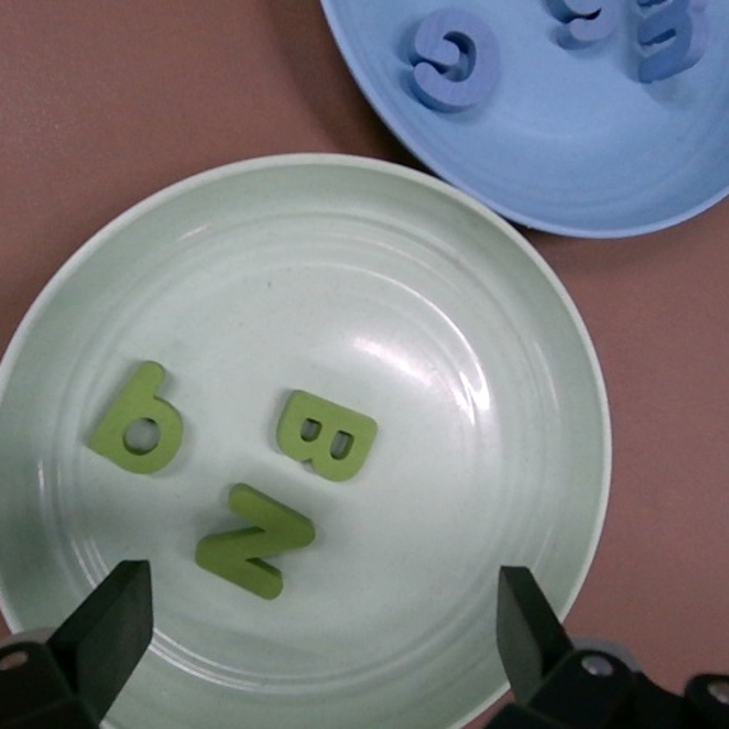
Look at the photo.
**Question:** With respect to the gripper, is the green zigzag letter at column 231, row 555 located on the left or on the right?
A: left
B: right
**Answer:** A

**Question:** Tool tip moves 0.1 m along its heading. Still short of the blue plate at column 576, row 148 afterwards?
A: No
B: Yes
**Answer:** A

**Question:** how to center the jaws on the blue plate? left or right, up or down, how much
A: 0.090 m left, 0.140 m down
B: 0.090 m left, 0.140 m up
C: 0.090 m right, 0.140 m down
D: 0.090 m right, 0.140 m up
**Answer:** D

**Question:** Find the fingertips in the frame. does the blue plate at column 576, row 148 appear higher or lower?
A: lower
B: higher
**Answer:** B

